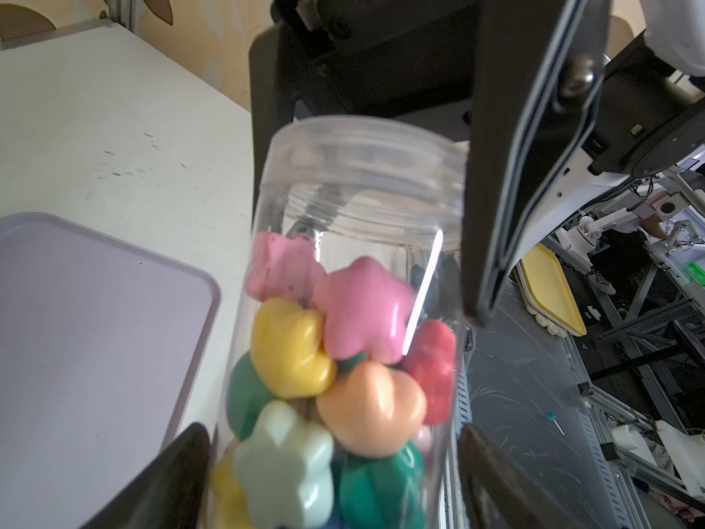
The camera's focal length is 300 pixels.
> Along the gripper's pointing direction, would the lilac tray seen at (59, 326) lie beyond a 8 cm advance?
yes
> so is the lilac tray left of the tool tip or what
yes
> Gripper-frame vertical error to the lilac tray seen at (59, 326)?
down: 8.5 cm
